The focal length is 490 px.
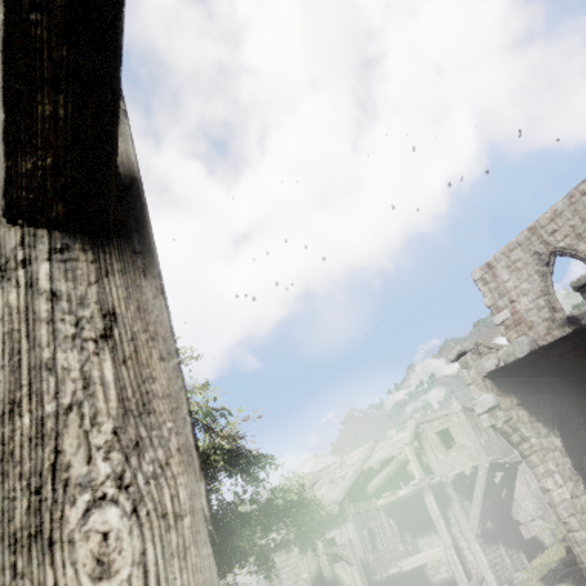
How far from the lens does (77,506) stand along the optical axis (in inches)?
24.1

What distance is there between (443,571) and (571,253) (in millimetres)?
14417

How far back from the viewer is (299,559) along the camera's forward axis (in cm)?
1937

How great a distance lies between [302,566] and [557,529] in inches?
824

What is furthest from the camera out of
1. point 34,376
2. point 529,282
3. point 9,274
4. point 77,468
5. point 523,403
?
point 529,282

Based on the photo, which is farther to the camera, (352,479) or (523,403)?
(352,479)

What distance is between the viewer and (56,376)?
708 mm

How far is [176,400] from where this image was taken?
2.51 ft

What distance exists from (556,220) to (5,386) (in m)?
19.0

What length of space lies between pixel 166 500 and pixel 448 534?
2099cm

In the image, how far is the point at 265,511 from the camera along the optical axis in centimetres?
1090

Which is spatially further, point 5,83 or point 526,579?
point 526,579

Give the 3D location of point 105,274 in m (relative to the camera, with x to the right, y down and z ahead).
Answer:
(-0.30, -0.02, 0.86)

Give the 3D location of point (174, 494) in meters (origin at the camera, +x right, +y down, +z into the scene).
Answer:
(-0.16, 0.28, 0.67)

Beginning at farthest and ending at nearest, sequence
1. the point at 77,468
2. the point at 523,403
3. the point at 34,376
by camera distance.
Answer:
the point at 523,403 > the point at 34,376 > the point at 77,468

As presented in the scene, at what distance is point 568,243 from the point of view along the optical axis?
1634cm

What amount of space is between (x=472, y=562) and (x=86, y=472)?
2310 centimetres

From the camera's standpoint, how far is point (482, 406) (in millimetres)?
11578

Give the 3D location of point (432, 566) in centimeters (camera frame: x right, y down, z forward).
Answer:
(629, 1237, 2011)

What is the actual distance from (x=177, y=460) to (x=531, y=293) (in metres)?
18.6

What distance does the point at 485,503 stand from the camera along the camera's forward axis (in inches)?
894

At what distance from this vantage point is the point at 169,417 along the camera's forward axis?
0.74 meters

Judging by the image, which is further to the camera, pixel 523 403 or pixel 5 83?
pixel 523 403
